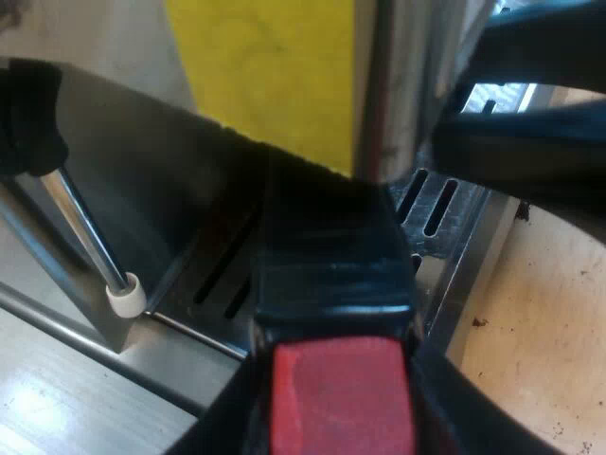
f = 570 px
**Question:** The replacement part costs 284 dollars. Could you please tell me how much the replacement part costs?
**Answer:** The replacement part costs 284 dollars.

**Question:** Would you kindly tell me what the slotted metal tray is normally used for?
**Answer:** Catching drips and spills.

**Question:** Tell me if pixel (275, 422) is beyond 60 mm from the camera.
**Answer:** yes

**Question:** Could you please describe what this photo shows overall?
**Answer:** This is a close-up view of a stainless steel espresso machine with a slotted metal tray and a thin steam wand at the left. A dark object with a red part is at the bottom centre, and a bright yellow surface is at the top. Dark gripper fingers reach in from the right, above a light wooden surface.

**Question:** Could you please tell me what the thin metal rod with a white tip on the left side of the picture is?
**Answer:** It is a steam wand.

